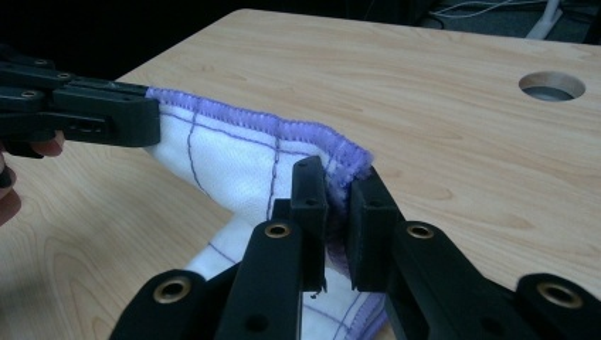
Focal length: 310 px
Operator: depth from camera for point [563, 136]
Give it in centimeters.
Robot: I'd estimate 24.3 centimeters.
Operator: How much more remote from the camera is point [400, 40] than point [383, 78]? Give it in centimeters.
Robot: Roughly 5.4 centimeters farther from the camera.
Operator: Is the camera more than 7 centimeters away from point [340, 245]? Write 1 for yes and 0 for no.
Robot: 1
Operator: Point [323, 38]: more than 20 centimeters from the lens or not? Write 1 for yes and 0 for no.
Robot: 1
